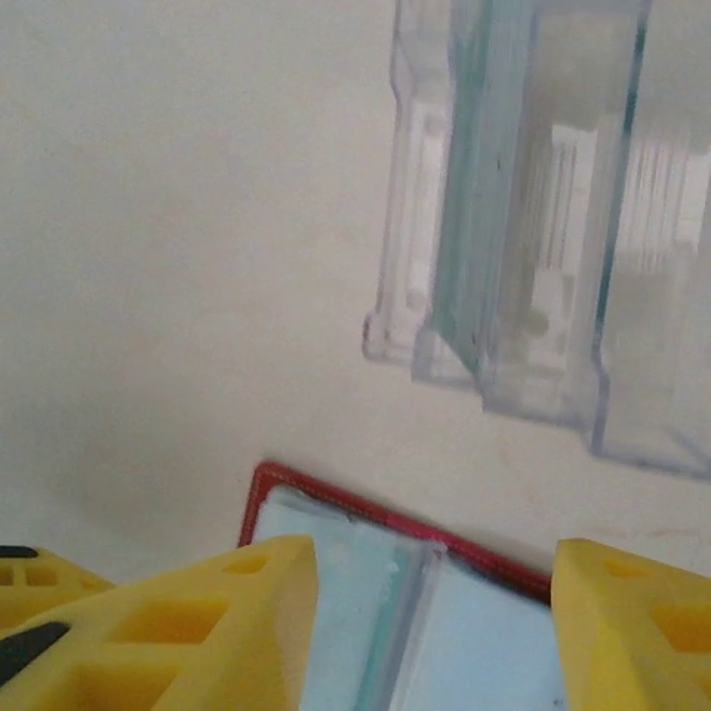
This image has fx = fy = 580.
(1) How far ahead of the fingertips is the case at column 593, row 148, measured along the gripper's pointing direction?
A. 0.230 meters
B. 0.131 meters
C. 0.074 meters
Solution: B
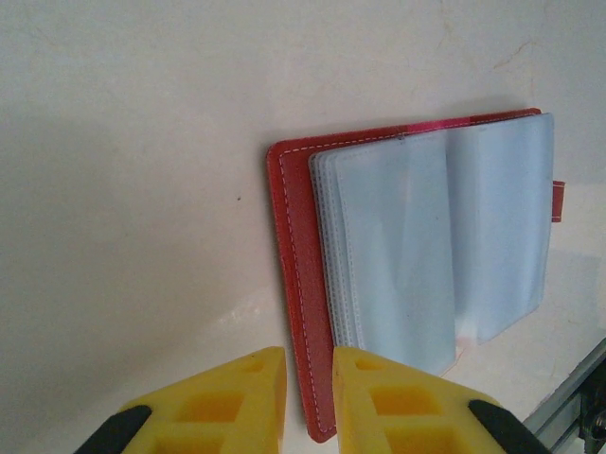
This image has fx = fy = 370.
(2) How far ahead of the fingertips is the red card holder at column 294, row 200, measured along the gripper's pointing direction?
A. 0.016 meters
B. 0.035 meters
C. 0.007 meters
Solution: B
